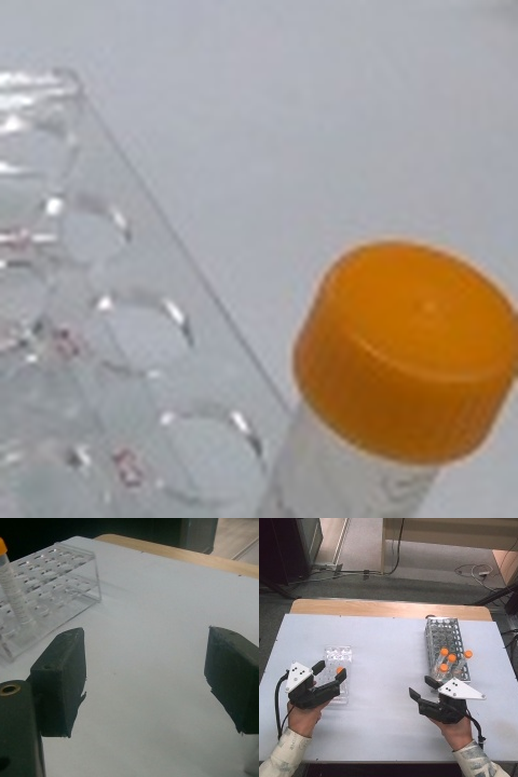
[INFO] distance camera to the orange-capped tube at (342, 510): 12.0 centimetres.
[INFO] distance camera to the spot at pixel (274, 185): 32.8 centimetres.
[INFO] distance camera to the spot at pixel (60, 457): 15.4 centimetres.
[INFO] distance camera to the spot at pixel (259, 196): 32.3 centimetres.
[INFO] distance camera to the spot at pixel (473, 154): 36.3 centimetres.
